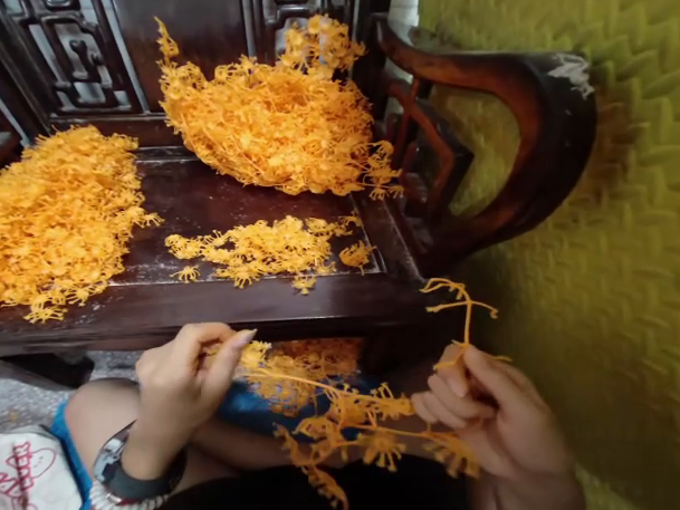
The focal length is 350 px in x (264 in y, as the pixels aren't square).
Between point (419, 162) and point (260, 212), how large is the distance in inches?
8.99

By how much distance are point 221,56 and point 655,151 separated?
0.563m

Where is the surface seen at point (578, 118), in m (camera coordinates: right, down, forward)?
(0.133, -0.101, 0.225)

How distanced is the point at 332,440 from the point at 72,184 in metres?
0.495

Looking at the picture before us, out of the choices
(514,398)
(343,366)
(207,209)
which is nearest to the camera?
(514,398)

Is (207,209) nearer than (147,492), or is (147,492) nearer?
(147,492)

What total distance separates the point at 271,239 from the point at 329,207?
0.461 feet

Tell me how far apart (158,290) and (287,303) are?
0.149 m

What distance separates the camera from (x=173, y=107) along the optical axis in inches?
20.05

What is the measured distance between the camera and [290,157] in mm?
475

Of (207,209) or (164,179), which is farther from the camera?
(164,179)

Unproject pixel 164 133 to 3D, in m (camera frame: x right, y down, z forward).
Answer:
(-0.320, -0.293, 0.624)

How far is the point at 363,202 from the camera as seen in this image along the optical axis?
53.6 centimetres

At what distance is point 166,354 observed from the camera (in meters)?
0.193

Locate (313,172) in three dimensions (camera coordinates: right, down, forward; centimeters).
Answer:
(-4.0, -15.1, 50.1)

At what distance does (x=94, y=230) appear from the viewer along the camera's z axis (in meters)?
0.391

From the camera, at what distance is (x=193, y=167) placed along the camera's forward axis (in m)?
0.595

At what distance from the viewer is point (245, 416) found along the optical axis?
539 millimetres

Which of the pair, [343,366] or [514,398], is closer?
[514,398]

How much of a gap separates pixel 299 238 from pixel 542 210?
24.5 centimetres

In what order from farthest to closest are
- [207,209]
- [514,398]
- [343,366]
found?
[343,366] → [207,209] → [514,398]

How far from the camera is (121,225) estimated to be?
1.423ft

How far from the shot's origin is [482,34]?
40.4 centimetres
